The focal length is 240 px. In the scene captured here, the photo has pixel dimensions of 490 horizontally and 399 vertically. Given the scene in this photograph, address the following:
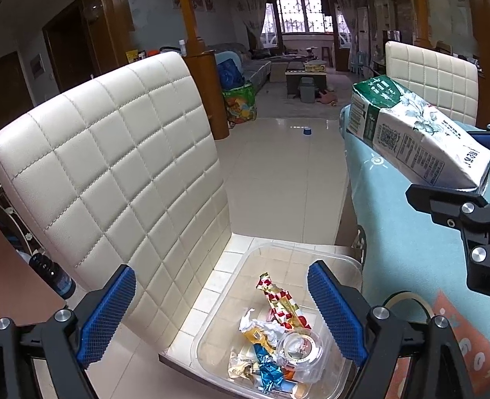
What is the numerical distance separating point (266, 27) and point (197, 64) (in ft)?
13.588

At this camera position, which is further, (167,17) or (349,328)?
(167,17)

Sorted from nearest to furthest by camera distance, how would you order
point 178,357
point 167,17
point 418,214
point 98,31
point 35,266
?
point 418,214 → point 178,357 → point 35,266 → point 98,31 → point 167,17

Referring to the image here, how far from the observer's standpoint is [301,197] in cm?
150.8

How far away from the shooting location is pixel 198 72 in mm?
1920

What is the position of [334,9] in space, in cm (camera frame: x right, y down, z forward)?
(218.8, -429.3, 393.8)

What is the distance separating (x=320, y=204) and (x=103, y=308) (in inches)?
57.76

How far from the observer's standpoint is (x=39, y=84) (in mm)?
2228

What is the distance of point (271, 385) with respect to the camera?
1.099ft

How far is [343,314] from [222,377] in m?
0.273

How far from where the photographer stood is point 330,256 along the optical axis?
15.73 inches

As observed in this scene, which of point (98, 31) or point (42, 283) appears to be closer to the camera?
point (42, 283)

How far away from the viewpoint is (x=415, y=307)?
0.166 meters

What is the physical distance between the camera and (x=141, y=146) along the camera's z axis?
1.124 ft

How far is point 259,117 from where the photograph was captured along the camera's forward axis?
2.690 meters

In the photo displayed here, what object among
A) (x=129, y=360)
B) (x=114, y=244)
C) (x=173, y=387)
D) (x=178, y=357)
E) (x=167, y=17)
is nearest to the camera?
(x=114, y=244)

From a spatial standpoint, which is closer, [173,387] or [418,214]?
[418,214]

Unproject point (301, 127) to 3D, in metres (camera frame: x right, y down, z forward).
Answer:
(0.596, -0.728, 2.344)

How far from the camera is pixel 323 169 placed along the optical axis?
5.644 ft

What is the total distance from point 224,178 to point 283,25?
499.5 centimetres

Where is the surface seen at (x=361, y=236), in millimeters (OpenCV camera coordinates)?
(181, 56, 336)

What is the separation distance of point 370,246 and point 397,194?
0.287 ft

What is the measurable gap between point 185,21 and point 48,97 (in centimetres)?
242.0
